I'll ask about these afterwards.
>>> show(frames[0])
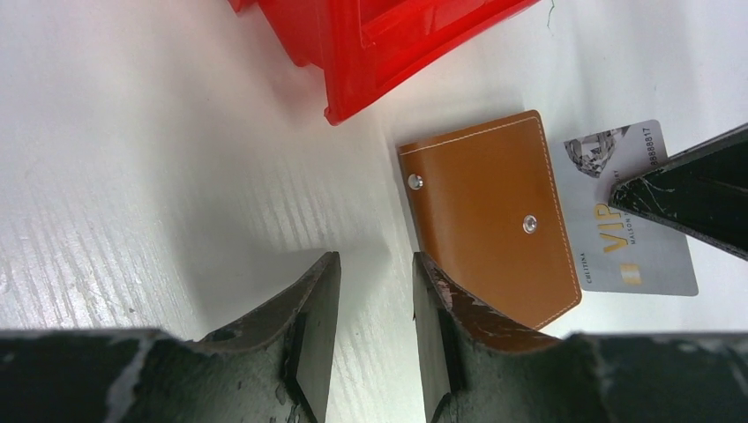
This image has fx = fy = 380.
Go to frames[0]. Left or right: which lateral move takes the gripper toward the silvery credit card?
Right
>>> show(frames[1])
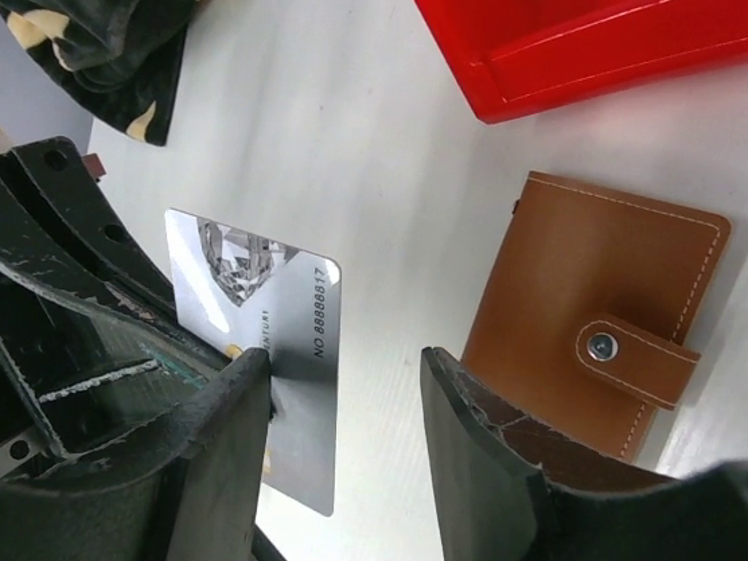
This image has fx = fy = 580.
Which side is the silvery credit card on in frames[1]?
Left
